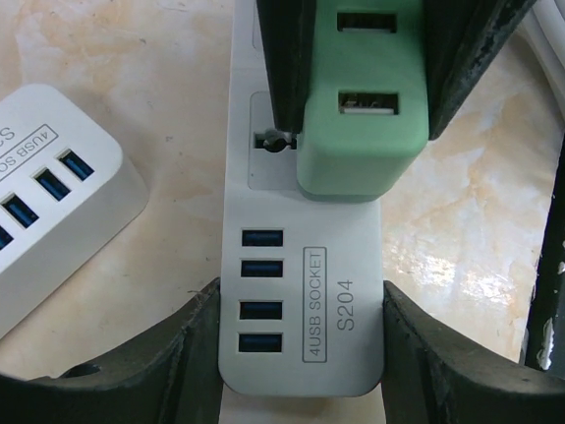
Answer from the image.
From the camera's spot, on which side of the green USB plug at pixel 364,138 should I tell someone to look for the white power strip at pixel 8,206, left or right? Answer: left
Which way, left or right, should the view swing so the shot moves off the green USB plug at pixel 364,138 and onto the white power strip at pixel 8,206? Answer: left
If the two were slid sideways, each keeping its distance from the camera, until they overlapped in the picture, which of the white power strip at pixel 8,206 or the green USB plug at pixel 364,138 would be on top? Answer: the green USB plug
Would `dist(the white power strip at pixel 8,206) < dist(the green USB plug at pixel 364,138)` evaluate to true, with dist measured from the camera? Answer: no
